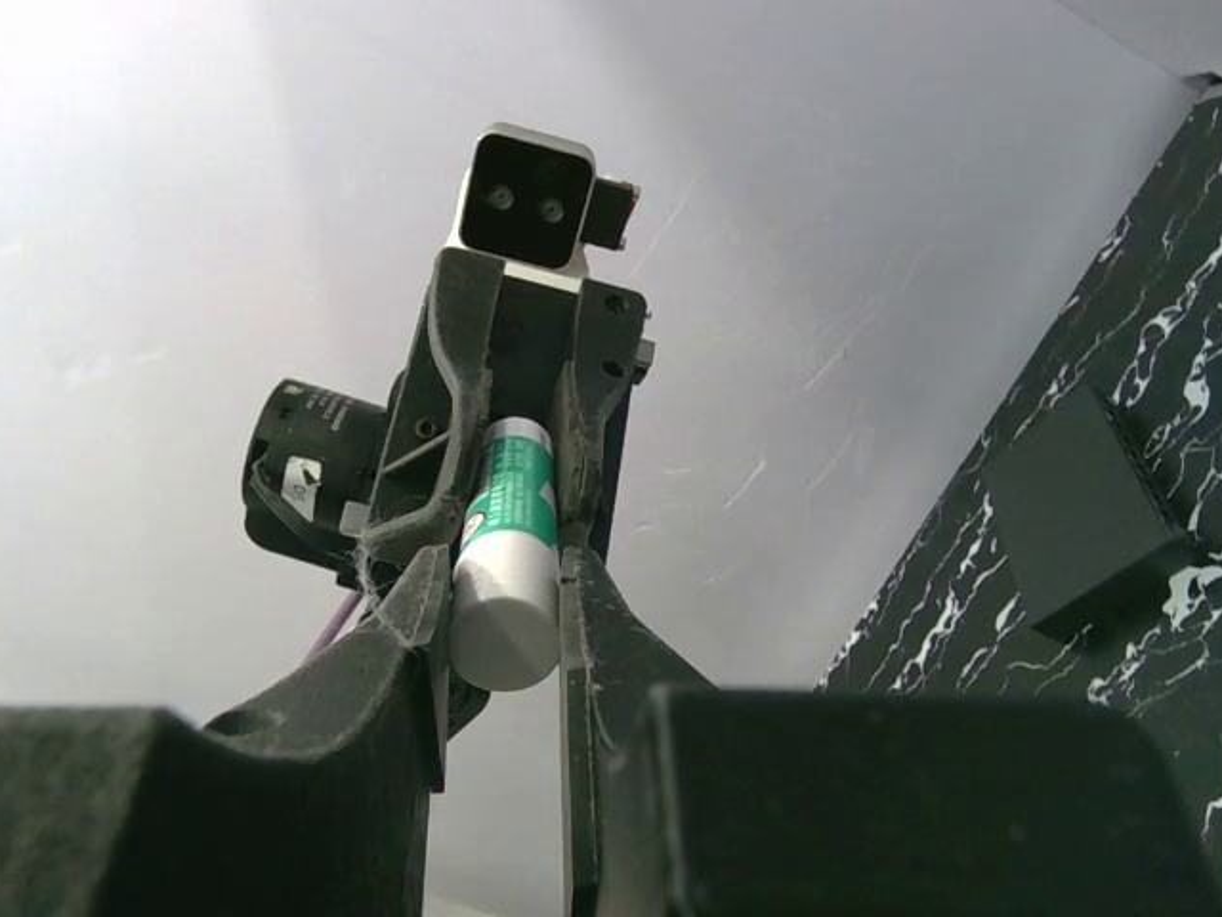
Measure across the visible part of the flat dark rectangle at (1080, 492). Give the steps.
True size ≈ 9.7 cm
Endpoints: (1001, 538), (1130, 464)
Size in pixels = √((1130 - 1001)² + (538 - 464)²) = 149 px
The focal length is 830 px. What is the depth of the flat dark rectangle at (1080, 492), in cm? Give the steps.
Depth = focal length × true size / size in pixels = 830 × 9.7 / 149 = 54.0 cm
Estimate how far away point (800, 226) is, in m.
0.71
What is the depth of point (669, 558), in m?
0.78
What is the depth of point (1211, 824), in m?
0.40
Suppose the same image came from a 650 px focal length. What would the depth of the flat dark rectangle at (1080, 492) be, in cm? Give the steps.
Depth = focal length × true size / size in pixels = 650 × 9.7 / 149 = 42.3 cm
